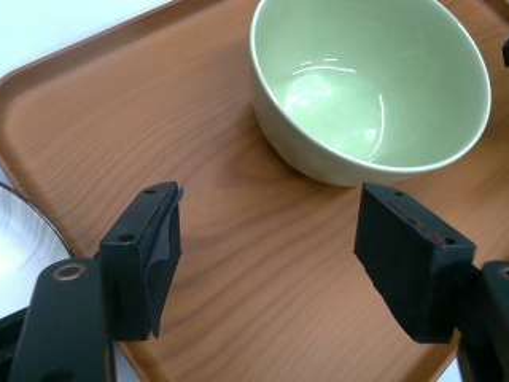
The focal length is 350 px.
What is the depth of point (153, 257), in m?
0.079
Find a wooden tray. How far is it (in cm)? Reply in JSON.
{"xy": [121, 115], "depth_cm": 20.4}
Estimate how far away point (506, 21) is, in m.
0.284
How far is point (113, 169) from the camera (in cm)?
19.2
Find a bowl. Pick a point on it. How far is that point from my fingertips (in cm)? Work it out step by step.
Where the fingertips would meet: pixel (265, 214), depth ≈ 11.4 cm
Bowl: pixel (373, 83), depth ≈ 22.4 cm
Forward = object depth - fingertip depth = 22.4 - 11.4 = 11.0 cm
Right of the fingertips ≈ 8.0 cm
Down from the fingertips ≈ -7.8 cm
Straight-line distance = √(forward² + right² + down²) = √(11.0² + 8.0² + (-7.8)²) = 15.7 cm
